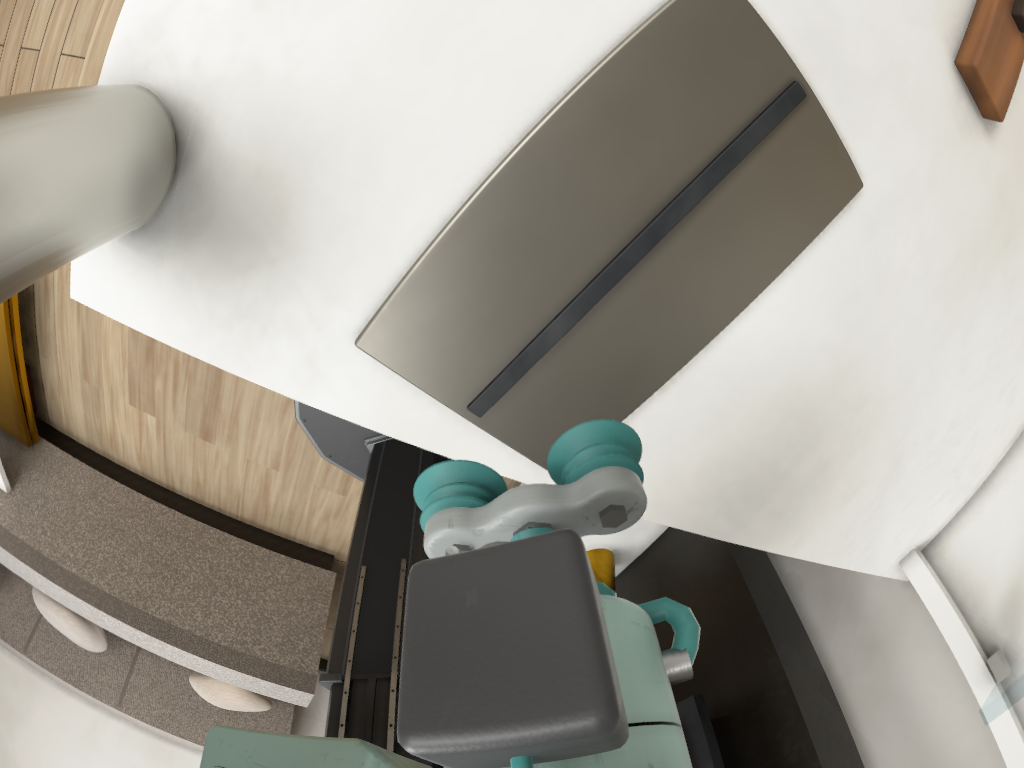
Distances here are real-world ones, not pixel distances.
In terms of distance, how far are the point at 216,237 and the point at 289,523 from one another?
178.5cm

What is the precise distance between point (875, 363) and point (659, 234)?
0.267 meters

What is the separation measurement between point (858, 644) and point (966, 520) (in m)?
0.408

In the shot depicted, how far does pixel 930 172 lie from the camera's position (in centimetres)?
22.4

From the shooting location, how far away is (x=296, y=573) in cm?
159.6

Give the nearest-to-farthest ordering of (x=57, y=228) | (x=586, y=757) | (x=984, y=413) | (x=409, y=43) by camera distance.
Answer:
(x=586, y=757)
(x=57, y=228)
(x=409, y=43)
(x=984, y=413)

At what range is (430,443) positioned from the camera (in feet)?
1.061

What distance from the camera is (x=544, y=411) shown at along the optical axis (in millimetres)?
306

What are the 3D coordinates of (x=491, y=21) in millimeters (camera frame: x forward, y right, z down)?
(182, -11, -187)

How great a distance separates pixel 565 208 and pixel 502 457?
0.609 ft

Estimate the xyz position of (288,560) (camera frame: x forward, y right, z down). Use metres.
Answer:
(1.623, -0.926, 0.731)

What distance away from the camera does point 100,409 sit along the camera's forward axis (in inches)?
51.94

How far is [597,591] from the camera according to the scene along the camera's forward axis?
0.074 m

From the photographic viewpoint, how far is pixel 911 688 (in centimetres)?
53.1

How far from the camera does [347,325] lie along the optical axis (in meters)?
0.269

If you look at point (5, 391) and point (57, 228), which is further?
point (5, 391)

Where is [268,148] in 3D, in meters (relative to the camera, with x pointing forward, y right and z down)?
(0.205, -0.137, -0.132)

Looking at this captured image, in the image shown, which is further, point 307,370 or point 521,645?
point 307,370

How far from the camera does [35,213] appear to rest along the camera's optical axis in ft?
0.334

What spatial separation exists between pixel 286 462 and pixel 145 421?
641 millimetres

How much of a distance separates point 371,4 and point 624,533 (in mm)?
1215

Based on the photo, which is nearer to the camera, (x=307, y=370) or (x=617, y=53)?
(x=617, y=53)

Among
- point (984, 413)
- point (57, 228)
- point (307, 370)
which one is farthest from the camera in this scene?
point (984, 413)
